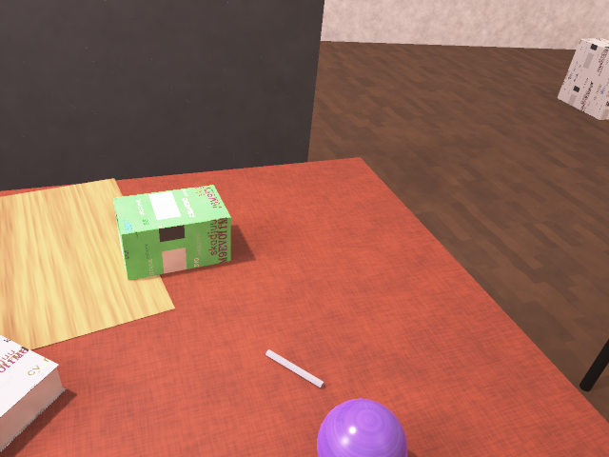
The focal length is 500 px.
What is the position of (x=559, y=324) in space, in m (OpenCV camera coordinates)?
(0.778, 0.292, 1.533)

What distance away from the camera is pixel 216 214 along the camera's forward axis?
60.5 cm

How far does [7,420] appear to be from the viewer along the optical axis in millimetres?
415

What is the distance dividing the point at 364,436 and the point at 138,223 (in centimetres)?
34.8

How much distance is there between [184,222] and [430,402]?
0.33 meters

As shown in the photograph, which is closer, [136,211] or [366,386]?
[366,386]

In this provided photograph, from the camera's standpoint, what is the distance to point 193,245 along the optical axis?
0.61 metres

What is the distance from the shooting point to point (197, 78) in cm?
100.4

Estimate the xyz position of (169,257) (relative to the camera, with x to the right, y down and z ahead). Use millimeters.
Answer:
(-162, 35, 602)

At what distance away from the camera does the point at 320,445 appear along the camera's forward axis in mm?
401

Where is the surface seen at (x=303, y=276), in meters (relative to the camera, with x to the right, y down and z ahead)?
(-0.002, 0.061, 0.636)

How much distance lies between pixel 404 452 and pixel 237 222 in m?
0.41

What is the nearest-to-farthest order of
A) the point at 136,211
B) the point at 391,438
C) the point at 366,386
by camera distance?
the point at 391,438
the point at 366,386
the point at 136,211

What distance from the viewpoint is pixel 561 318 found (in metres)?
1.55

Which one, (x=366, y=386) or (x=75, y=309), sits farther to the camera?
(x=75, y=309)

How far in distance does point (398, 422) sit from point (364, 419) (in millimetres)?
33

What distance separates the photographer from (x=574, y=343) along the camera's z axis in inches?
57.98

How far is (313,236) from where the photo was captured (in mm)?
708

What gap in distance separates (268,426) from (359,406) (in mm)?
103

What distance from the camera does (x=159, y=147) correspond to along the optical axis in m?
1.06

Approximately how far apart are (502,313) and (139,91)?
0.77 m

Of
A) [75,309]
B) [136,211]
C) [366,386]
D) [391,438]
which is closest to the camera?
[391,438]

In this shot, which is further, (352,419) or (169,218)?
(169,218)
